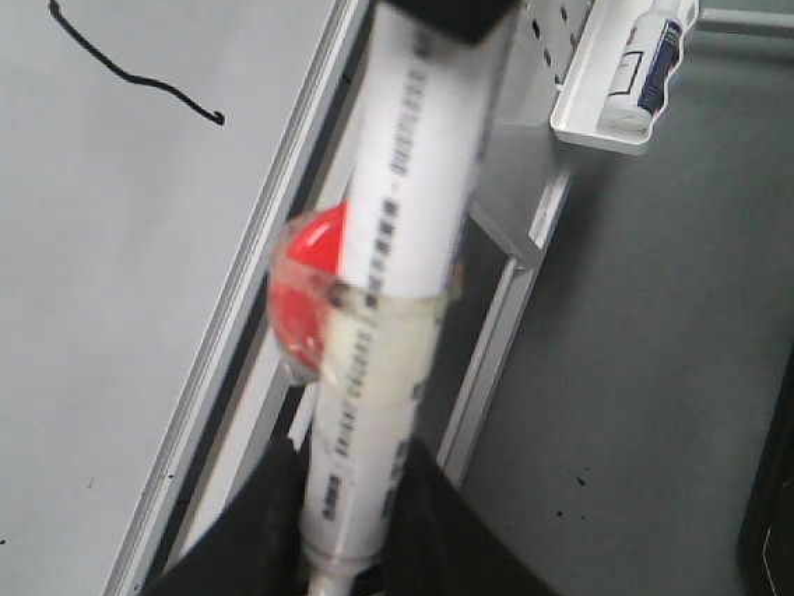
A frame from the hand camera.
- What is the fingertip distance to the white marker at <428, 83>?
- Around 7.3 centimeters
